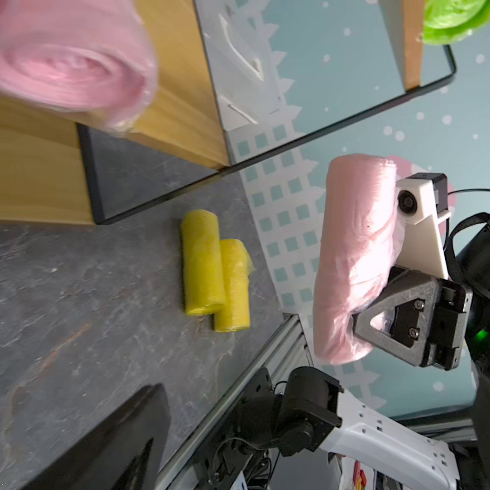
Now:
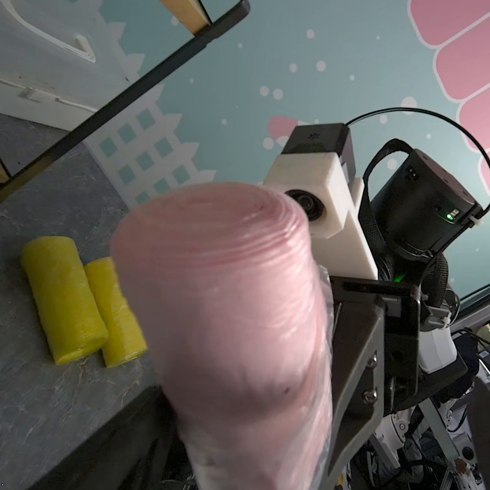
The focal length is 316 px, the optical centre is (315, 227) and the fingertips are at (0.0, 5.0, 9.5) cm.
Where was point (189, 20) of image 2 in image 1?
[409, 81]
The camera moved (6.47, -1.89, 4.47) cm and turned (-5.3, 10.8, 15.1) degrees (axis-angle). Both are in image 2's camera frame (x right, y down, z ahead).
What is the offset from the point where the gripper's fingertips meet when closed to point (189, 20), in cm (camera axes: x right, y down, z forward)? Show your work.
Same point in image 1: (409, 81)
Lens distortion: small
Without the rotation = (409, 81) rotated by (5.3, -10.8, -15.1) degrees = (305, 36)
Shift in x = 305 - 189 = 116 px
Pixels from centre = 305 - 315 = -10 px
Depth = (focal length × move right - pixels from centre × move ahead) / shift = (316 × 6.47 - (-10) × 4.47) / 116 = (2044.52 - (-44.7)) / 116 = 2089.22 / 116 = 18.0 cm
Right of the camera ≈ -7.2 cm
Down from the camera ≈ -11.1 cm
Offset = (right, down, depth) - fingertips = (-7.2, -11.1, 18.0) - (0.0, 5.0, 9.5) = (-7.2, -16.1, 8.5) cm
Is that point where the fingertips would close? no
